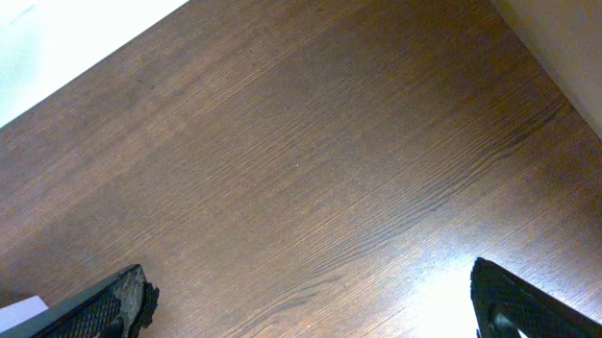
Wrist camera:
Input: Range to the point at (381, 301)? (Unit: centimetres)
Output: Looks like 38.7 cm.
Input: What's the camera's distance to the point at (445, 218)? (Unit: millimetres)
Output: Looks like 394 mm.
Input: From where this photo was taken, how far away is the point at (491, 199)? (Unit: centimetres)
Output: Its depth is about 39.4 cm.
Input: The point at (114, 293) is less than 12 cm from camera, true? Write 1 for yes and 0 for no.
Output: 1
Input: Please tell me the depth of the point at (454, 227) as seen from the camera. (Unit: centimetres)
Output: Close to 39.2 cm.
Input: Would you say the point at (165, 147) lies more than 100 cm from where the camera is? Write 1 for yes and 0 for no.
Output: 0
